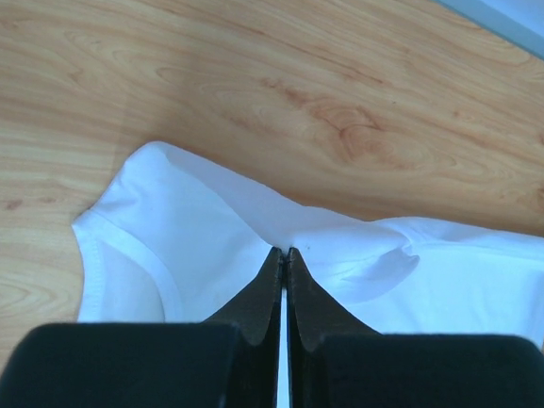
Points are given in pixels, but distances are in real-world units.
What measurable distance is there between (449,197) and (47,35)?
0.394 meters

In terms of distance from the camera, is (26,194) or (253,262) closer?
(26,194)

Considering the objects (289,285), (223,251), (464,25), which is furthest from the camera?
(464,25)

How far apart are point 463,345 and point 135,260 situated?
0.290 meters

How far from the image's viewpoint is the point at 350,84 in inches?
13.45

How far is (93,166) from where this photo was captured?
0.276 metres

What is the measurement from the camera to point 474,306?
431 millimetres

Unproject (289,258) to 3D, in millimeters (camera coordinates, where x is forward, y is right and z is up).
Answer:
(131, 6, -19)

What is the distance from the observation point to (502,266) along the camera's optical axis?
0.433 m

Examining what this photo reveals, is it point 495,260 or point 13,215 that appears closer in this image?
point 13,215

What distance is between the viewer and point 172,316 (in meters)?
0.305

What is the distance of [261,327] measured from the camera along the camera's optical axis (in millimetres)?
74

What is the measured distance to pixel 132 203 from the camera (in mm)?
285

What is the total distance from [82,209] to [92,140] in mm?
51

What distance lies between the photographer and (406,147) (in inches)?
14.65

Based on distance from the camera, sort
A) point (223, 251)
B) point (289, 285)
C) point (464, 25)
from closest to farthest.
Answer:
point (289, 285), point (223, 251), point (464, 25)

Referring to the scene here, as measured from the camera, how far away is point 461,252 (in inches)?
15.90

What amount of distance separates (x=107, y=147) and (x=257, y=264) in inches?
6.02

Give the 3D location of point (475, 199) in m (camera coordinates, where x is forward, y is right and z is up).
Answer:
(0.414, 0.236, 0.005)

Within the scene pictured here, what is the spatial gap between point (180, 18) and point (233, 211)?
0.514 feet

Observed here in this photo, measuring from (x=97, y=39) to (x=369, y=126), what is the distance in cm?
23.9

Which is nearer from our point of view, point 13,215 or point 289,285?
point 289,285

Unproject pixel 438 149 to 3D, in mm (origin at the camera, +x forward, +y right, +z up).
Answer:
(387, 179, 59)
